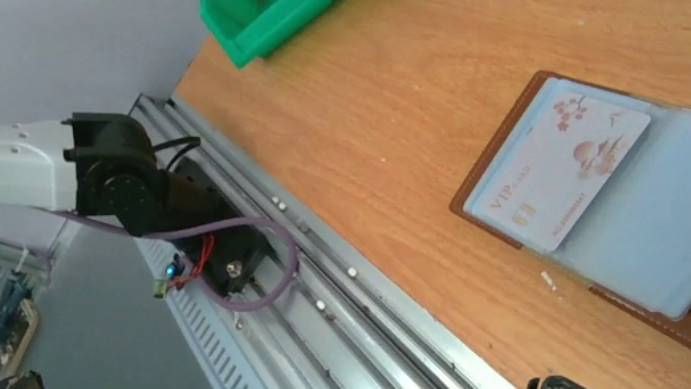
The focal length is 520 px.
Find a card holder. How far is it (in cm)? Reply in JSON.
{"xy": [657, 242], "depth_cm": 23.5}
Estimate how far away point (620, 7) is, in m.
0.31
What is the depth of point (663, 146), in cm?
25.3
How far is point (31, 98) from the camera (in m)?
0.69
